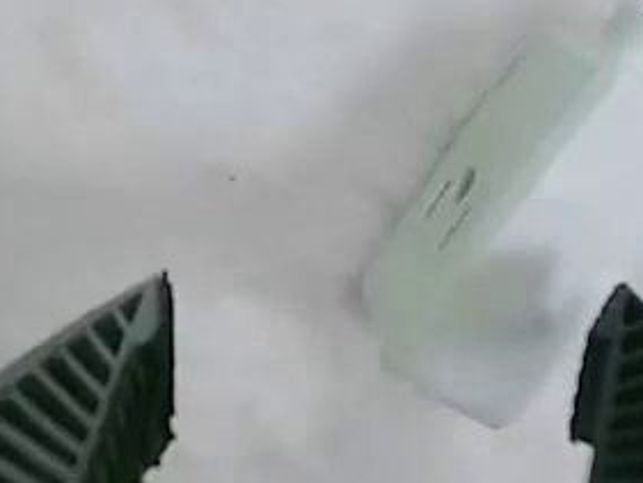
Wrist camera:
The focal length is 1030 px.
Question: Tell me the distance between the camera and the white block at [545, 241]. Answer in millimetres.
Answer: about 147 millimeters

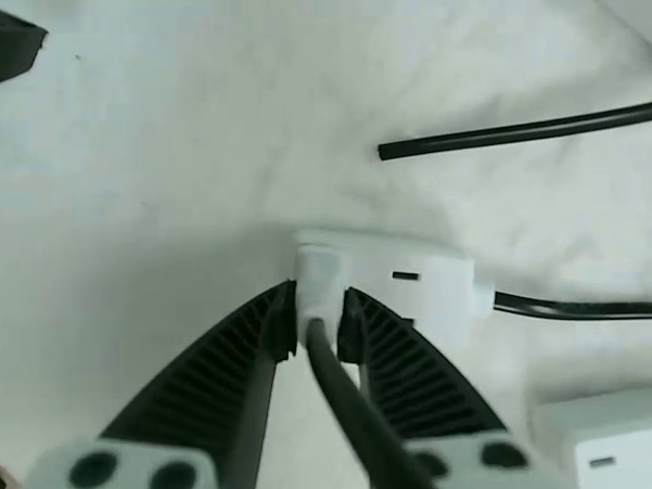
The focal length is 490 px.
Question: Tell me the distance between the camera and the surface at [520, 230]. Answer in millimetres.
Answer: about 149 millimeters

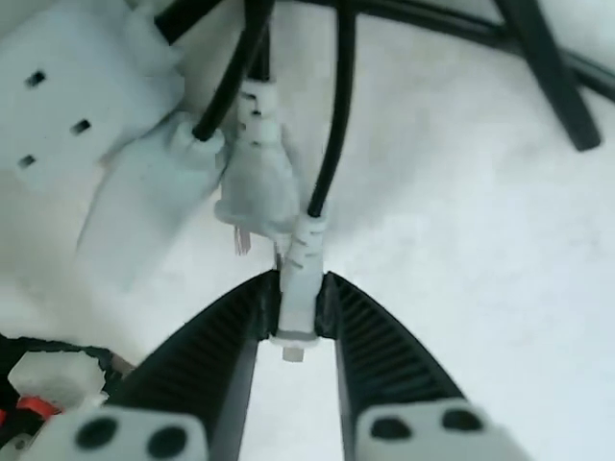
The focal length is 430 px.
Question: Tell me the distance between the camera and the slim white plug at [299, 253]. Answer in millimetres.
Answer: about 118 millimeters

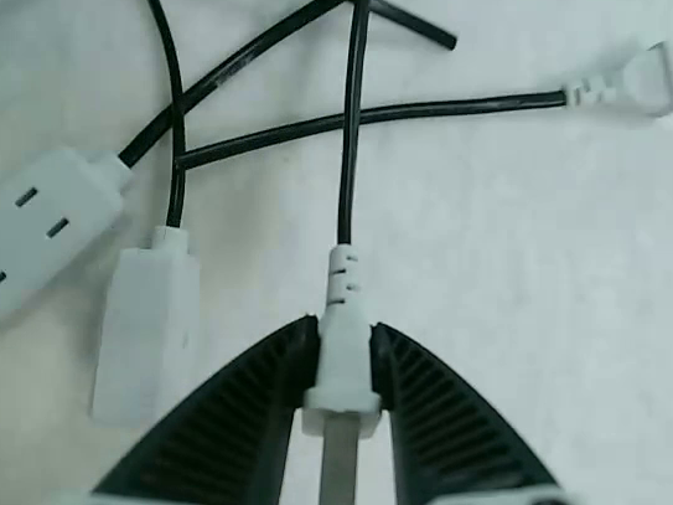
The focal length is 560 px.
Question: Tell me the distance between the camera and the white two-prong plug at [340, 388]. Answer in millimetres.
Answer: about 116 millimeters

